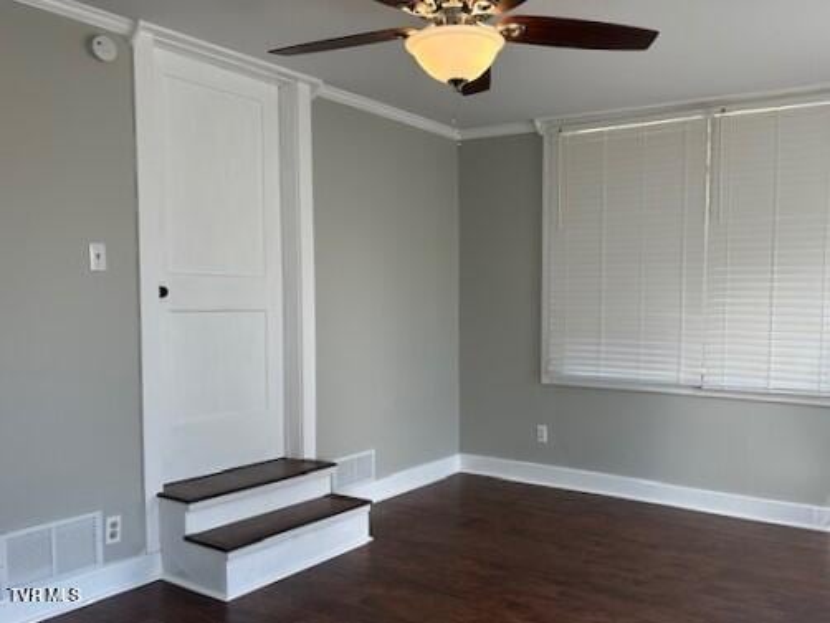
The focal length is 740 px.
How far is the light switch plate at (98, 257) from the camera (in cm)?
310.7
